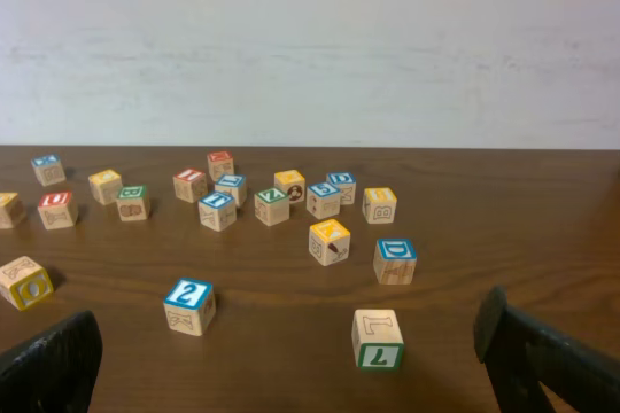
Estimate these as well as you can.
am i left of the yellow-faced cube located at (x=20, y=277)
(Y/N) N.
How far ahead along the tool axis is the yellow-faced cube located at (x=20, y=277) from the TCP? Round it. Answer in a sentence. Looking down the gripper's axis, the fingertips are behind the yellow-faced cube located at (x=20, y=277) by 7 in.
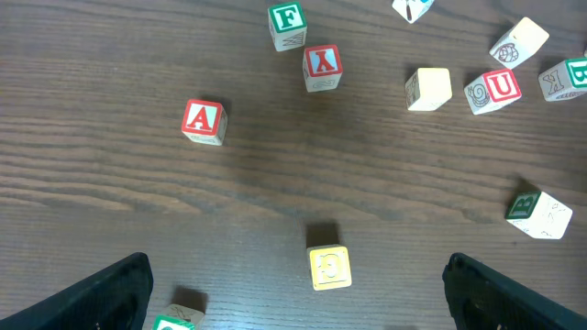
am i left of the yellow-faced cube located at (x=328, y=256)
(Y/N) Y.
How far ahead along the tool axis is the block located at (x=520, y=42) from the TCP? Round it. Answer in a sentence. Looking down the gripper's axis, the fingertips are behind the block located at (x=520, y=42) by 9 in.
